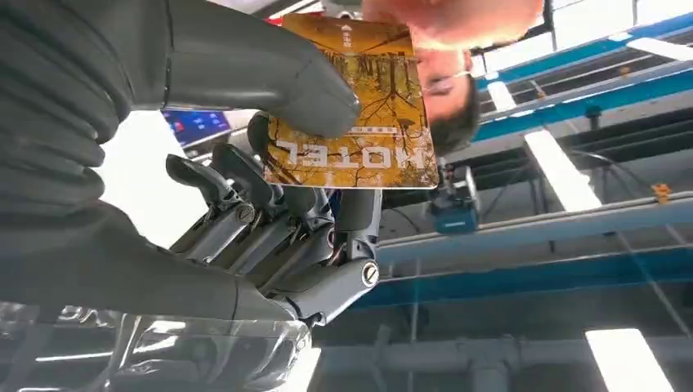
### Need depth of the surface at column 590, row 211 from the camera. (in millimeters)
About 2166 mm.

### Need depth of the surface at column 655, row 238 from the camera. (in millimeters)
About 2345 mm.

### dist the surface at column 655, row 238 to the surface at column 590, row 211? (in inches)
About 24.6 in.

